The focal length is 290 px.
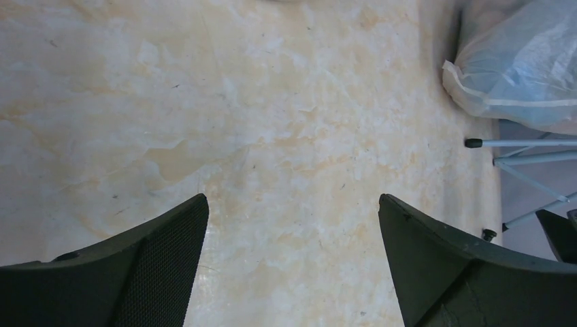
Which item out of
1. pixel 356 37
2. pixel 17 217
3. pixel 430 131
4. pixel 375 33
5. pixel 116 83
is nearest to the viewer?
pixel 17 217

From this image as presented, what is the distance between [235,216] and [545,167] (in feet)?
2.491

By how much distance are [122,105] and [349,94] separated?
0.802ft

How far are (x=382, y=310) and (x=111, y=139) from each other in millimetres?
365

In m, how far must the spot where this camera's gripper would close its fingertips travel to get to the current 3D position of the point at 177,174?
0.112

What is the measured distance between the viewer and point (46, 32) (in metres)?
0.174

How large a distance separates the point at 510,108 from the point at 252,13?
425 mm

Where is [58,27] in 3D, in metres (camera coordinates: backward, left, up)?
(-0.178, 0.143, 0.083)

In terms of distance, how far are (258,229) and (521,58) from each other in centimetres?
43.6

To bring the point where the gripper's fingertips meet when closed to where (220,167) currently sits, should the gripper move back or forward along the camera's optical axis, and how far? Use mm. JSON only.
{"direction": "forward", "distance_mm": 93}

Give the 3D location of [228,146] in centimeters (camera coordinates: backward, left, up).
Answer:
(-24.8, 5.5, 1.5)

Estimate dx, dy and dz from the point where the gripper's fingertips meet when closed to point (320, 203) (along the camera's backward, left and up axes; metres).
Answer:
(-0.165, -0.029, -0.023)

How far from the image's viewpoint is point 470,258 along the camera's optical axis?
0.072 metres

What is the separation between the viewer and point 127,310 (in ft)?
0.252

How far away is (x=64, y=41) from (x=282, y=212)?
206 mm

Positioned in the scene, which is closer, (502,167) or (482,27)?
(482,27)

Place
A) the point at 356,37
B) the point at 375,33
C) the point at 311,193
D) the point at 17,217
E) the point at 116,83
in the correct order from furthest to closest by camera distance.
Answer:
1. the point at 375,33
2. the point at 356,37
3. the point at 311,193
4. the point at 116,83
5. the point at 17,217

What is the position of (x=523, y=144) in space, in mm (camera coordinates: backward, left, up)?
(-549, -435, 37)

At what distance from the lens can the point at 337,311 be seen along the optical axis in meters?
0.324

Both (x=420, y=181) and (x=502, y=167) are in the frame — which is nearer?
(x=420, y=181)

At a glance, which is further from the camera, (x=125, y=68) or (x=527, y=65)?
(x=527, y=65)

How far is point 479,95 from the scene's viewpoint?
46.1 cm

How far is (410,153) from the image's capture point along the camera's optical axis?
441mm

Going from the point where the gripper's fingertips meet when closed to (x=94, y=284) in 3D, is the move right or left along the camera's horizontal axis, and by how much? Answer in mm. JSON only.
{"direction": "left", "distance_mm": 44}

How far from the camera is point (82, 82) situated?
18.4 centimetres

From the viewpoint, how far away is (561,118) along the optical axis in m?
0.457

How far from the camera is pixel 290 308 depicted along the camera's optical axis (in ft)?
0.927
